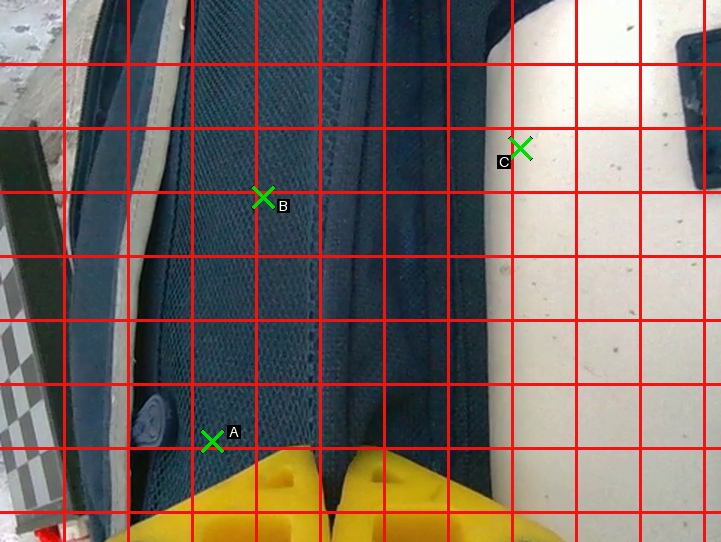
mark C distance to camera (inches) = 4.0
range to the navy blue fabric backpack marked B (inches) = 4.3
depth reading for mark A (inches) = 4.5
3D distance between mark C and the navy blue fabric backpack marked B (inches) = 1.8
